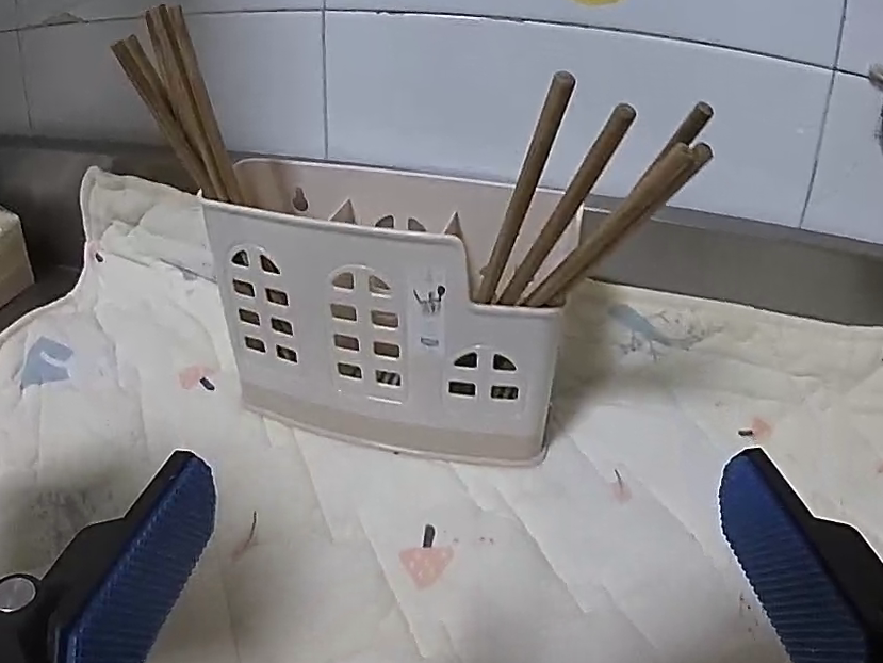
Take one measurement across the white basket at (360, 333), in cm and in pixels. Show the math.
Real span: about 15.4 cm
Edges: (359, 440), (395, 172)
Span in the image = sqrt((395 - 359)^2 + (440 - 172)^2) = 270 px
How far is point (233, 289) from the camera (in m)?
0.347
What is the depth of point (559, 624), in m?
0.270
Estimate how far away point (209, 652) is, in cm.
24.3
